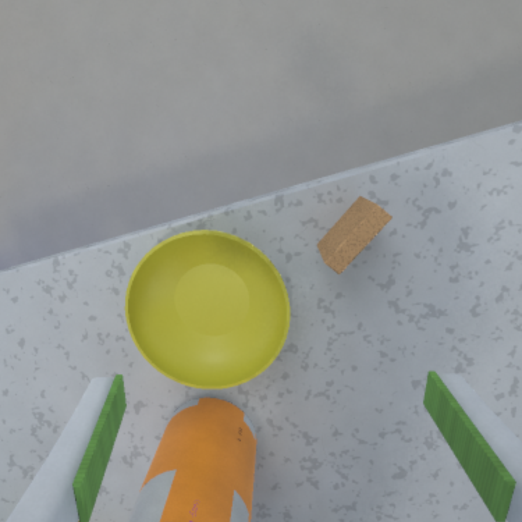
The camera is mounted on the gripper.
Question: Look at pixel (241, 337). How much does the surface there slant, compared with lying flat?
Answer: ~24°

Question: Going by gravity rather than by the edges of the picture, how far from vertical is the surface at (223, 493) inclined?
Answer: ~0°

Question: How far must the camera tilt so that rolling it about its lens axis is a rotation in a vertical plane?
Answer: ~77°

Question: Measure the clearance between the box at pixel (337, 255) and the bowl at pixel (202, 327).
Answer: ~3 centimeters

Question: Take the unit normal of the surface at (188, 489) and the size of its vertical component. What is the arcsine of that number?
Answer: ~0°

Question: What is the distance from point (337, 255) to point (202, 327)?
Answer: ~11 centimeters

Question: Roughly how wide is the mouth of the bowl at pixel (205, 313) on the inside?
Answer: ~10 centimeters

